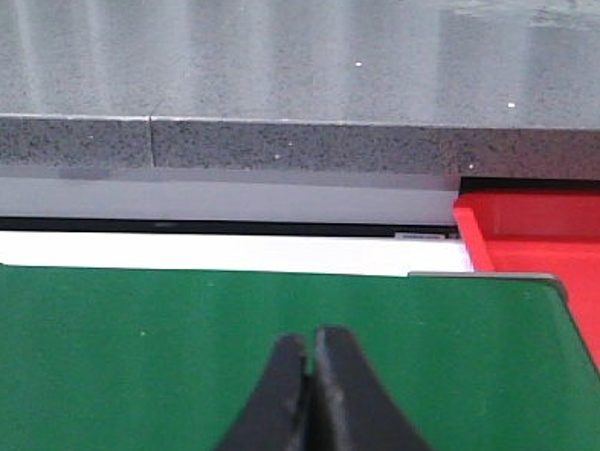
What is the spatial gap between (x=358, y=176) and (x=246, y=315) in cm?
23.3

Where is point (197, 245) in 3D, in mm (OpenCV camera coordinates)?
(-76, 15, 561)

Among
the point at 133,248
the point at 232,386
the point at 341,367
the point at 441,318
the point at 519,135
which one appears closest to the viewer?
the point at 341,367

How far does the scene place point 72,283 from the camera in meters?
0.38

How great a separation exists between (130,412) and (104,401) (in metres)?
0.01

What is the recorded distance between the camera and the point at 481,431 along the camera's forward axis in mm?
283

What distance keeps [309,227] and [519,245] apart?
158 mm

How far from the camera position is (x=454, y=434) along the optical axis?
0.28 meters

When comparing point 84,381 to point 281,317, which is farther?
point 281,317

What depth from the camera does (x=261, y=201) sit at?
57.7 cm

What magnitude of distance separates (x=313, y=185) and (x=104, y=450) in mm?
321

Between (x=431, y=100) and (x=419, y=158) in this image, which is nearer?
(x=419, y=158)

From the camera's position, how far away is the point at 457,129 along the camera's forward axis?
0.52 meters

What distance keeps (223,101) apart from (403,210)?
160mm

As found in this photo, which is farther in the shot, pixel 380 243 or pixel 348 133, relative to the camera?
pixel 380 243

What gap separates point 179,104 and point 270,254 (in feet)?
0.43

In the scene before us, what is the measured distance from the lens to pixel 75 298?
14.33 inches

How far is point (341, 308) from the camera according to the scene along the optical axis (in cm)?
35.6

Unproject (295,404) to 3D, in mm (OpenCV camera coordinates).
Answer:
(-1, 21, 91)

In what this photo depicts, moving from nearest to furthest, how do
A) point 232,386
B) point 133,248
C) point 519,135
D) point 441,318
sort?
point 232,386 → point 441,318 → point 519,135 → point 133,248

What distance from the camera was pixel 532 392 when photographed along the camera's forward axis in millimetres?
304

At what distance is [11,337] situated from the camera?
0.34m

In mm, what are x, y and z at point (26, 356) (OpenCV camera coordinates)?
(-115, 55, 324)
